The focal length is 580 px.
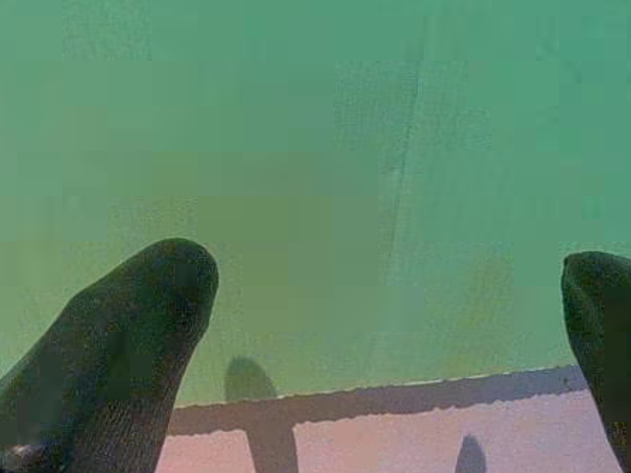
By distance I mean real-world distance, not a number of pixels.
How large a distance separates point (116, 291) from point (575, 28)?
0.114 meters

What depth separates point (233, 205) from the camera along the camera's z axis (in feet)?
0.462

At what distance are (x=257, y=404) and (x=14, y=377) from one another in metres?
0.130

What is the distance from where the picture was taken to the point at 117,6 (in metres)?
0.118

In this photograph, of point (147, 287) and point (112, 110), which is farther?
point (112, 110)

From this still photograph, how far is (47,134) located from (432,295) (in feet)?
0.341

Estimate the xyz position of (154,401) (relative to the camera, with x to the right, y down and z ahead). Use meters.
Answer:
(-0.021, 0.022, 0.078)

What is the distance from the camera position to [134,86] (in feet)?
0.413

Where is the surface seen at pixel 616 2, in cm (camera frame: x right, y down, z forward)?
(6.9, -5.3, 12.8)

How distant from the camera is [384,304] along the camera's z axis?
0.526 ft

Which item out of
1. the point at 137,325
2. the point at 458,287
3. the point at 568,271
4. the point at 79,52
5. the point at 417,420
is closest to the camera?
the point at 137,325

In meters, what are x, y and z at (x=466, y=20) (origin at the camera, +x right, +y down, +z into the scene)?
(0.034, -0.048, 0.127)

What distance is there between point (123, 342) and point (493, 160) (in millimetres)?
103

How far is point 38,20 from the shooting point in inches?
4.64

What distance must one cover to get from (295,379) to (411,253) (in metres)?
0.052

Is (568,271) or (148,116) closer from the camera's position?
(568,271)

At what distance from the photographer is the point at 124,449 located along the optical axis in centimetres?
6.9

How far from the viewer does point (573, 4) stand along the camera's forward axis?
0.417ft

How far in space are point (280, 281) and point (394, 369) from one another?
0.046 m

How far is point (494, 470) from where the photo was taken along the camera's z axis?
0.247 m

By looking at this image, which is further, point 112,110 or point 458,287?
point 458,287

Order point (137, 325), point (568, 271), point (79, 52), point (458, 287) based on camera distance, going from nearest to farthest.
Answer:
point (137, 325), point (568, 271), point (79, 52), point (458, 287)

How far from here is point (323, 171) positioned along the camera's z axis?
0.140m
